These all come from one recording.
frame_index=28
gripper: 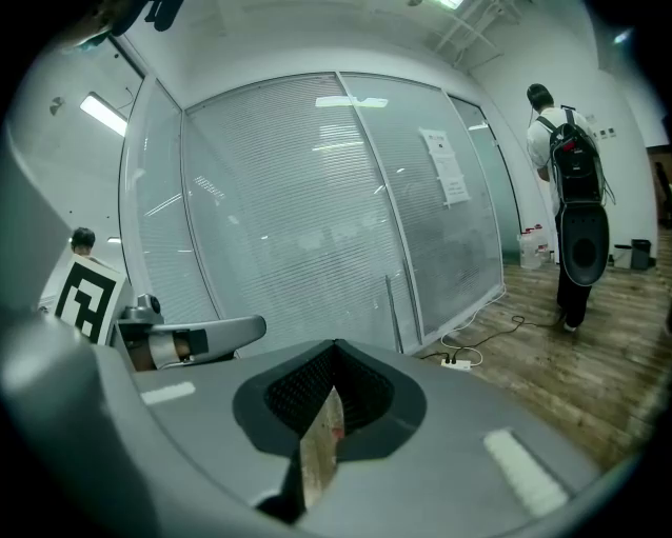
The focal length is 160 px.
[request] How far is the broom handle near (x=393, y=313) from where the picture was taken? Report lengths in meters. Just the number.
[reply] 0.956
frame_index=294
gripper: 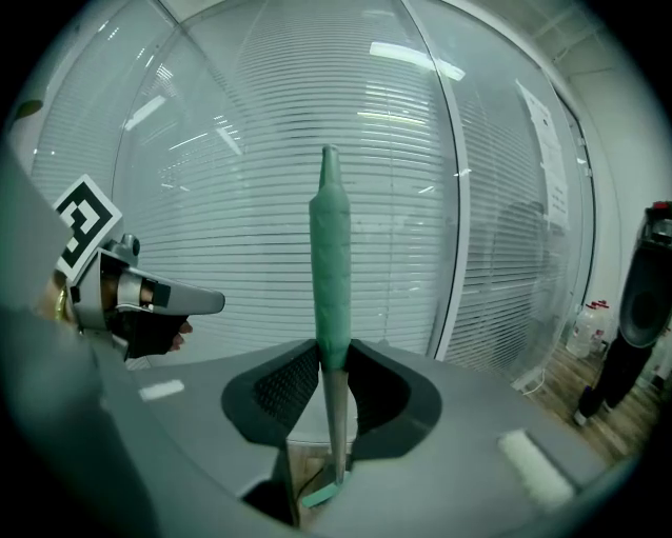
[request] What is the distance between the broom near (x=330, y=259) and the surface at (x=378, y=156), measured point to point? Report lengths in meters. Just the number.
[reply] 0.376
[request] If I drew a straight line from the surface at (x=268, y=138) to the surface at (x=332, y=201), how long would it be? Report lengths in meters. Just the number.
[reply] 0.402
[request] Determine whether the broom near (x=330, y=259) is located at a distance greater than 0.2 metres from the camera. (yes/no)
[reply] no
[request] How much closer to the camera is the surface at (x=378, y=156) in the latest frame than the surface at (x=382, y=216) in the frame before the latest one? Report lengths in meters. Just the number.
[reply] 0.708
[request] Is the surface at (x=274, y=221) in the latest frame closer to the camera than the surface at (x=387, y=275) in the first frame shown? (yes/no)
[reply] yes
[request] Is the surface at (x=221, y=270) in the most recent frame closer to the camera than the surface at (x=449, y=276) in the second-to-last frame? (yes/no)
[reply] yes
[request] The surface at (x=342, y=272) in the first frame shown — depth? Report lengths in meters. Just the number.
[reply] 1.024
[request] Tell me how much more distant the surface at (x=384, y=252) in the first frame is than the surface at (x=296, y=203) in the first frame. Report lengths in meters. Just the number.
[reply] 0.150
